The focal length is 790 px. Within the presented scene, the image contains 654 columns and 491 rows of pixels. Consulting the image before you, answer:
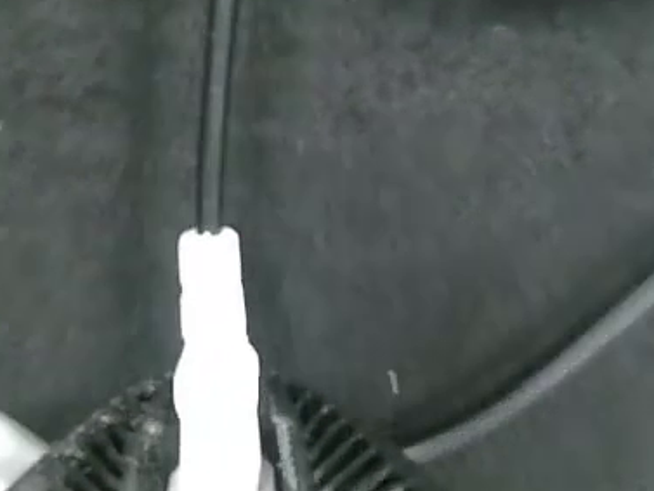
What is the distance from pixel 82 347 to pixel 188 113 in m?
0.042

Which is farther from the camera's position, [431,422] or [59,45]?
[431,422]

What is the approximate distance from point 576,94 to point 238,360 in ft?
0.230

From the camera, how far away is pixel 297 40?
0.120 metres

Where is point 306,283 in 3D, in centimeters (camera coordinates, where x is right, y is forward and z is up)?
(-0.4, 13.2, -0.6)

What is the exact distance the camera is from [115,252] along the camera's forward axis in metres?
0.123

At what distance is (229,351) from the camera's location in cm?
11.6

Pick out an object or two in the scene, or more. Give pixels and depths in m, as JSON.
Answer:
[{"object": "white plug", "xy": [214, 307], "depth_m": 0.115}]

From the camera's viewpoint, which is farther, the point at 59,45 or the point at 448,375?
the point at 448,375

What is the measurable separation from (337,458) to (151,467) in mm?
26

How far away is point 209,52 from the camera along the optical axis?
0.115m

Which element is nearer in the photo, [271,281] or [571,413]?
[271,281]

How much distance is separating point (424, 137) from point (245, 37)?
0.033m

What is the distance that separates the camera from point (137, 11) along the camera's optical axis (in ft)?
0.373

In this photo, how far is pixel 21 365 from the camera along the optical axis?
0.411 ft

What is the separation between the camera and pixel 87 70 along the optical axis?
114mm

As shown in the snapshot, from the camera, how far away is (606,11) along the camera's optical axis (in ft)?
0.427

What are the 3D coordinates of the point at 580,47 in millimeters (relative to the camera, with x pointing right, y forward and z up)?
(40, 131, 31)
